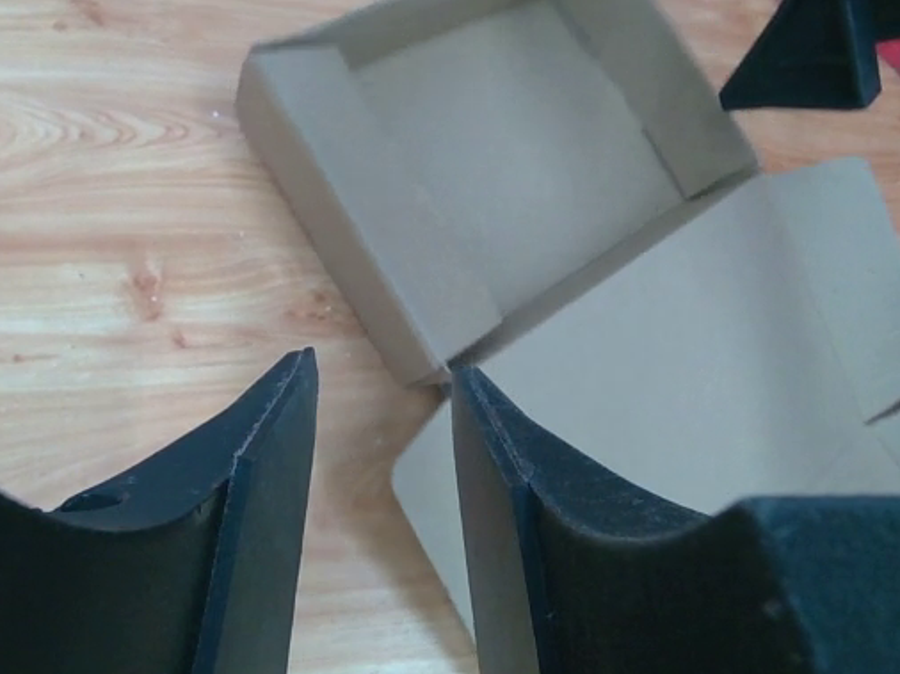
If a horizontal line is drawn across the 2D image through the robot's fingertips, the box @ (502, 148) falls above it.
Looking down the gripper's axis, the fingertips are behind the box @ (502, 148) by 28.1 cm.
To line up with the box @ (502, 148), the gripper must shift right.
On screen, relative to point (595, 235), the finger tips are lower.
